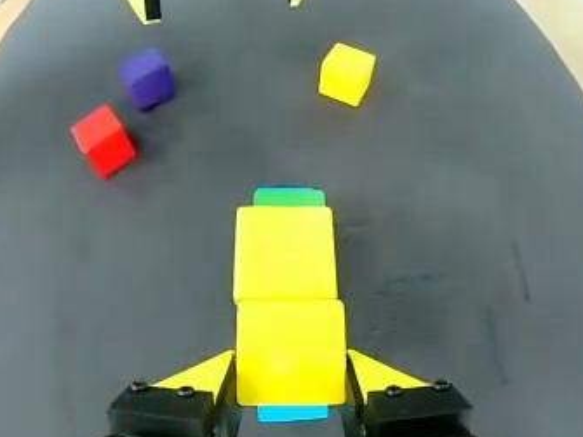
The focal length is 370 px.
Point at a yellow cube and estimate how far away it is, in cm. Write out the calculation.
Position in the image: (348, 68)
Endpoints: (322, 66), (369, 82)
Size in pixels = √((369 - 322)² + (82 - 66)²) = 50 px
Physical size ≈ 3.4 cm
Distance = focal length · physical size / size in pixels = 370 · 3.4 / 50 = 25.2 cm
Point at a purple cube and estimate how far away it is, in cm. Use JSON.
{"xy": [147, 77], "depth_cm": 22.6}
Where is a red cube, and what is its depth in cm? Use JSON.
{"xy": [101, 134], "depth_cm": 20.0}
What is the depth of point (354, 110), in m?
0.255
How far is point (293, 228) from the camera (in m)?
0.113
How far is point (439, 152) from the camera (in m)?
0.243
